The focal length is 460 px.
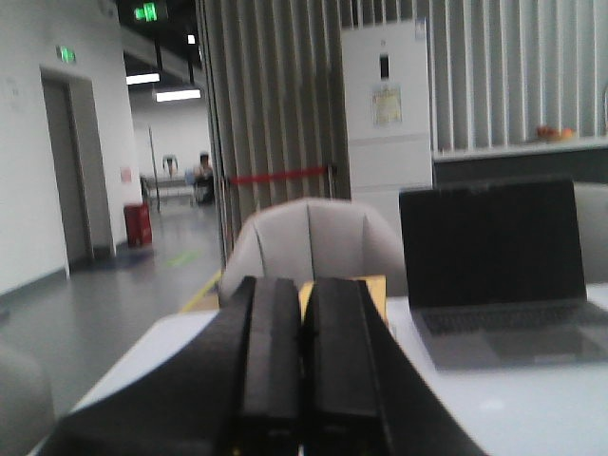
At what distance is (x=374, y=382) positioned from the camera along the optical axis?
0.255 ft

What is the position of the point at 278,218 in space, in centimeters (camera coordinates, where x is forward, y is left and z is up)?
(122.0, 6.8, -2.9)

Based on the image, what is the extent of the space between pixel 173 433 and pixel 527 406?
1.808 ft

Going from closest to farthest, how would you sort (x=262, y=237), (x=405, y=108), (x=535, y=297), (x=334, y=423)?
(x=334, y=423) < (x=535, y=297) < (x=262, y=237) < (x=405, y=108)

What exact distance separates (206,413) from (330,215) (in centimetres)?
116.0

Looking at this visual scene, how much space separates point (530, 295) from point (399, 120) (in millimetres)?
2622

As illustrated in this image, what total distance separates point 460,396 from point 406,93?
2.949 metres

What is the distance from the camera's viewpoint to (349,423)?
7.1 cm

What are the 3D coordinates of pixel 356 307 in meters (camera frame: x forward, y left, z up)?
(0.101, -0.011, -0.022)

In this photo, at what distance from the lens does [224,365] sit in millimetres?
80

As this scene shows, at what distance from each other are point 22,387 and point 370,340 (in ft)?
2.583

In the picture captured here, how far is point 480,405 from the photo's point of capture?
52.4 cm

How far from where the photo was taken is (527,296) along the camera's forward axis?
0.809 m

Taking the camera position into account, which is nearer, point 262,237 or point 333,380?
point 333,380

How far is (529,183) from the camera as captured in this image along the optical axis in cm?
81.8

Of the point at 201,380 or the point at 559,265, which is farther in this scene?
the point at 559,265

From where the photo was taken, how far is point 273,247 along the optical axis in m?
1.191

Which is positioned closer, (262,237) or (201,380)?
(201,380)

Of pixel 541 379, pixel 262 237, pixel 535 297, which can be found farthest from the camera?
pixel 262 237

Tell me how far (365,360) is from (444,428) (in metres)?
0.018

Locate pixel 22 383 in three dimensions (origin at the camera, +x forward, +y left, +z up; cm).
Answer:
(70.3, 42.3, -26.4)

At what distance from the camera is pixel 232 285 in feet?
3.576

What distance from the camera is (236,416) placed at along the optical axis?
0.071m
